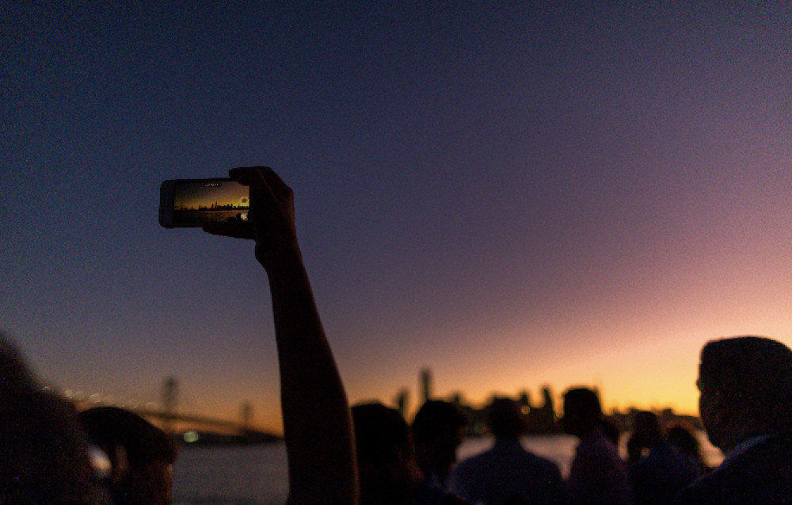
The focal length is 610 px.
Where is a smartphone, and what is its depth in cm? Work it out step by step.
Location: (202, 202)
Edges: (159, 204), (249, 200)
Size in pixels = sqrt((249 - 159)^2 + (204 - 200)^2) = 90 px
True size: about 11.8 cm
Depth = focal length * true size / size in pixels = 610 * 11.8 / 90 = 80.0 cm
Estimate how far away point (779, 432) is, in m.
0.835
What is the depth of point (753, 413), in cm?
86.9
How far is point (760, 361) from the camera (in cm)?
88.5
